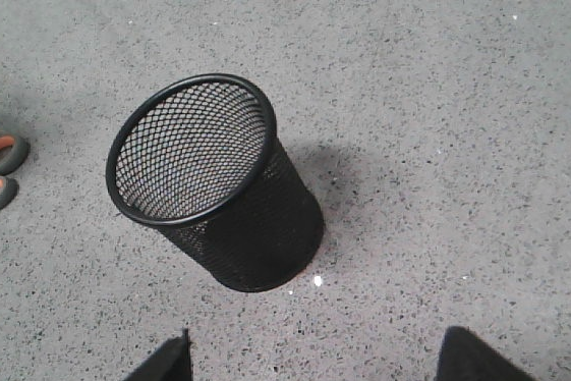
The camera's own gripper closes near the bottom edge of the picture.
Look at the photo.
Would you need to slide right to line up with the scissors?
no

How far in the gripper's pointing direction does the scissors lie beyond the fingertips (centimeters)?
29.5 cm in the pointing direction.

